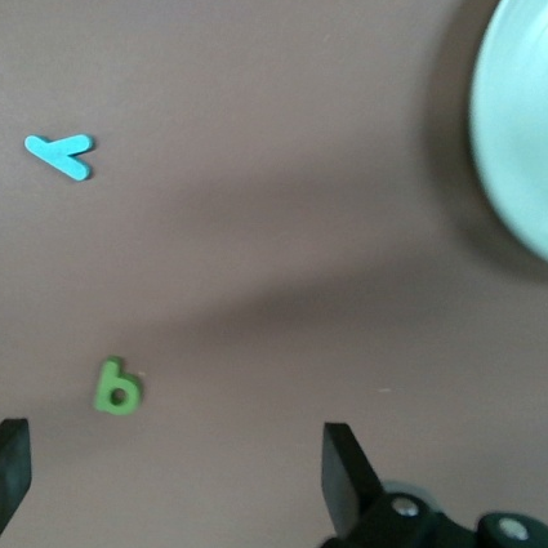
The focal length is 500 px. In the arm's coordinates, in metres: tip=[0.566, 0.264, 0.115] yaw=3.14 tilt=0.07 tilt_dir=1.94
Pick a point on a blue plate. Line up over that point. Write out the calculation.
Blue plate: at (547, 94)
Spot straight below the gripper: (186, 315)
Error right in the picture ≈ 0.195 m
Error up in the picture ≈ 0.121 m
Picture right, in the arm's axes = (cos(yaw), sin(yaw)) = (cos(3.14), sin(3.14)) = (-1.000, 0.002)
Picture up, in the arm's axes = (-sin(yaw), cos(yaw)) = (-0.002, -1.000)
Move = error right × picture right + error up × picture up = 0.195 × (-1.000, 0.002) + 0.121 × (-0.002, -1.000) = (-0.195, -0.121) m
Target = tip + move = (0.566, 0.264) + (-0.195, -0.121) = (0.371, 0.143) m
Distance to move = √((-0.195)² + (-0.121)²) = 0.229 m
Lined up already (within 0.02 m)? 0.229 ≥ 0.02, so no
